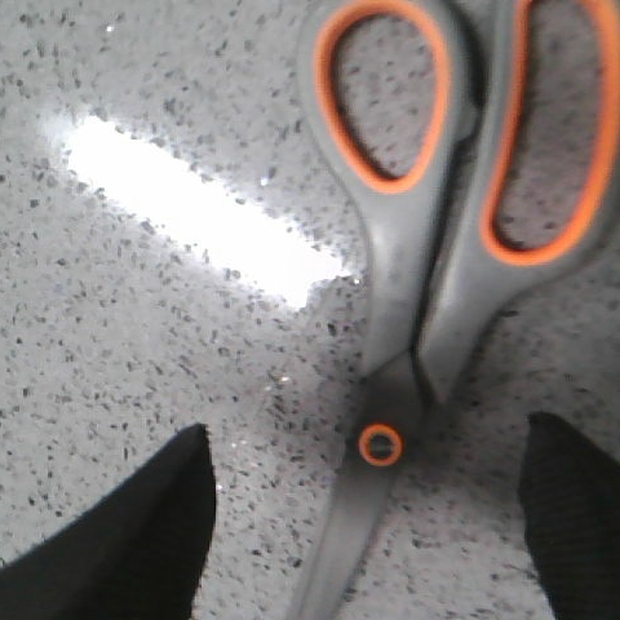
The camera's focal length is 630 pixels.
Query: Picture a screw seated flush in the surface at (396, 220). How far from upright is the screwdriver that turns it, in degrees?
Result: 23°
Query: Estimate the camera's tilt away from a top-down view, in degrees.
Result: 14°
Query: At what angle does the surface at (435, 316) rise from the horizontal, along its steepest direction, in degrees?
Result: 9°
